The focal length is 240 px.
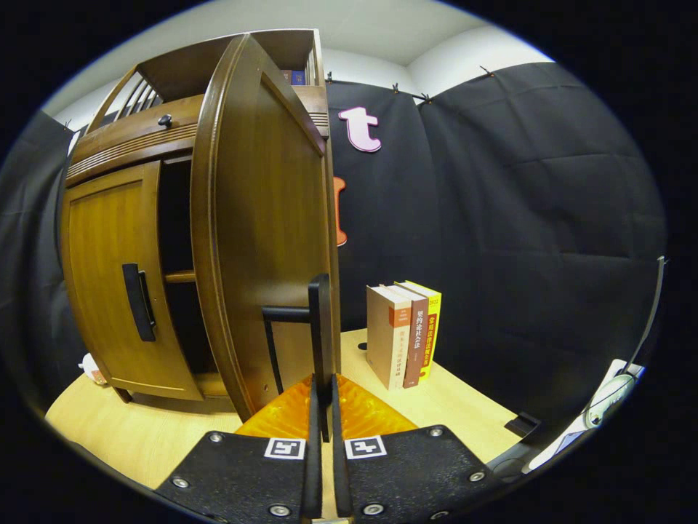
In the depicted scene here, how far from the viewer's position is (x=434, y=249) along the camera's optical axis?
3.698ft

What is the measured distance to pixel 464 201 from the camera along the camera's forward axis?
99.8cm

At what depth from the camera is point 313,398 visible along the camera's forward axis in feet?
0.33

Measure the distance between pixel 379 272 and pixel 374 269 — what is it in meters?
0.03

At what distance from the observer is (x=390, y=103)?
1.02 meters

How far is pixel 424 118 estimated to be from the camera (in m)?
1.11

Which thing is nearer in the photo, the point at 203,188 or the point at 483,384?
the point at 203,188

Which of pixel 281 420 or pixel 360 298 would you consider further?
pixel 360 298

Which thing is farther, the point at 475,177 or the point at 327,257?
the point at 475,177

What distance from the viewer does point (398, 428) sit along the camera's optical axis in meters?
0.07

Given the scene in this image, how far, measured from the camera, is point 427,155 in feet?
3.56

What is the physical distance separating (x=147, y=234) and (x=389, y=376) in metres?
0.65

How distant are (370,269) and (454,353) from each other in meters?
0.70

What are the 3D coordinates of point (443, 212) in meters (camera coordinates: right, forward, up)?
(0.497, 1.115, 0.291)

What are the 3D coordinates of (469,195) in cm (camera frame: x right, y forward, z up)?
(58.3, 97.0, 35.8)

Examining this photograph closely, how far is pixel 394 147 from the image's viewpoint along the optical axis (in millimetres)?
1030

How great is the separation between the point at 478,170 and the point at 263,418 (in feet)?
3.89
